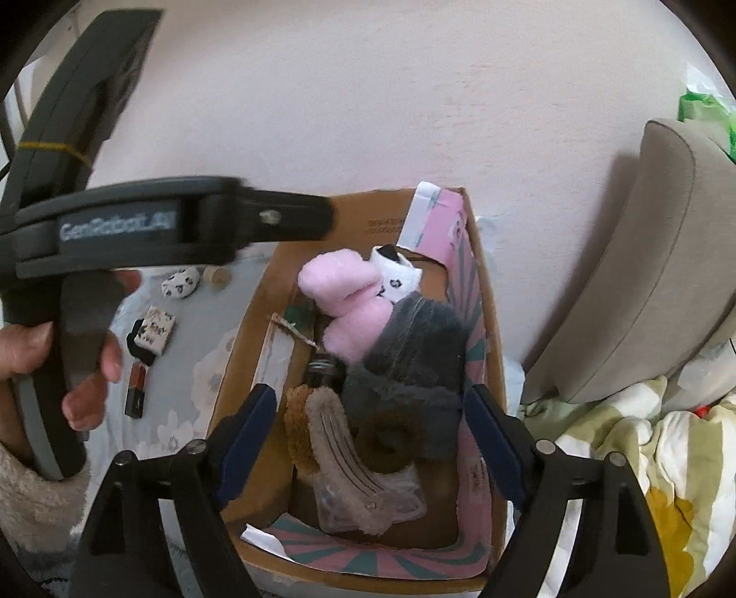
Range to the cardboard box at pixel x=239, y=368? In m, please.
0.171
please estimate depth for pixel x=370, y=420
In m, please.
0.183
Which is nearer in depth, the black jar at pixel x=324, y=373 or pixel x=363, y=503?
pixel x=363, y=503
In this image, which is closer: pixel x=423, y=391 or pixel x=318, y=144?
pixel x=423, y=391
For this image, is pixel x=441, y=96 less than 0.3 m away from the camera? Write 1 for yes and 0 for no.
1
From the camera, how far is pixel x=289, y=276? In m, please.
0.244
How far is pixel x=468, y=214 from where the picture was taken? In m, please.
0.228
